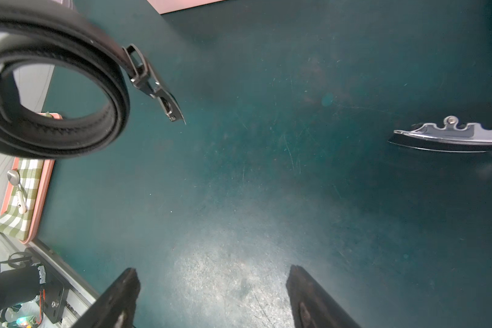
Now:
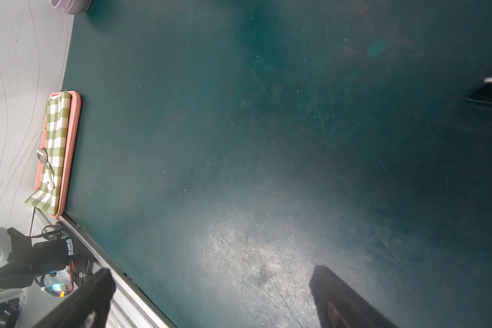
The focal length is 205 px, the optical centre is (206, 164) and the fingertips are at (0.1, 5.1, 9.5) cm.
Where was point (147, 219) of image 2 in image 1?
[130, 242]
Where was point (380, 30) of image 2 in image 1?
[330, 87]
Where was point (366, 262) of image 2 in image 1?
[327, 269]
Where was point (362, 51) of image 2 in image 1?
[318, 101]
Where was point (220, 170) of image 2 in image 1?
[205, 193]
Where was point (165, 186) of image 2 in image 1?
[151, 209]
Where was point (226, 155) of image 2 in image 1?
[210, 179]
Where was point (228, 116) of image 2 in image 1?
[212, 145]
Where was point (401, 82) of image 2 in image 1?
[346, 127]
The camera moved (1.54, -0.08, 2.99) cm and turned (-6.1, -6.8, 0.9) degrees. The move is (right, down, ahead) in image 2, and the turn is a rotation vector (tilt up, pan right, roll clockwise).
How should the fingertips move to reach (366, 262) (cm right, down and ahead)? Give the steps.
Match in image 1: (327, 269)
Lens distortion: small, but non-square pixels can throw off triangulation
Estimated depth ≈ 16.5 cm
Right of the camera ≈ 12.8 cm
Down from the camera ≈ 7.3 cm
From the fingertips = (right, down, depth) − fingertips = (12.8, 7.3, 16.5) − (0.1, 5.1, 9.5) = (12.7, 2.2, 7.0) cm
Is that point where the fingertips would close? no
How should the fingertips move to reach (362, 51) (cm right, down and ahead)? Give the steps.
Match in image 1: (318, 101)
Lens distortion: small, but non-square pixels can throw off triangulation
Estimated depth ≈ 18.0 cm
Right of the camera ≈ 13.7 cm
Down from the camera ≈ -9.3 cm
From the fingertips = (right, down, depth) − fingertips = (13.7, -9.3, 18.0) − (0.1, 5.1, 9.5) = (13.6, -14.4, 8.5) cm
Is that point where the fingertips would close? no
